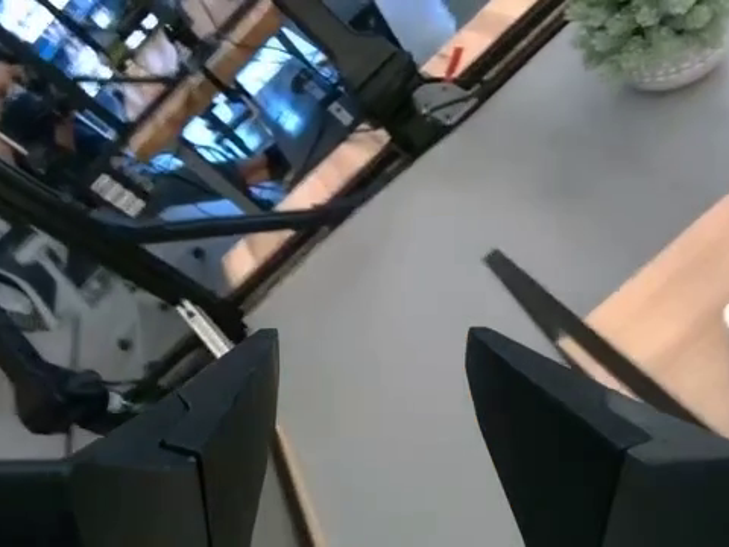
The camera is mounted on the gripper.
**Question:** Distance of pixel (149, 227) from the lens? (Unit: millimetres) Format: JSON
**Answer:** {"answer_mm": 555}

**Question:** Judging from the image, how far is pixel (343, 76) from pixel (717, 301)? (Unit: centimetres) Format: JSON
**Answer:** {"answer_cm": 43}

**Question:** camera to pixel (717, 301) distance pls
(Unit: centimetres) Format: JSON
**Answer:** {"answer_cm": 35}

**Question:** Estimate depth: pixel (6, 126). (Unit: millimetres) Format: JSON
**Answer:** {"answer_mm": 1648}

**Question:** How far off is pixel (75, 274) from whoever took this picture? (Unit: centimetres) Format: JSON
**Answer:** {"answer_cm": 201}

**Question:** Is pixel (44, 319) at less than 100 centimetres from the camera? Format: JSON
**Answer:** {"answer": false}

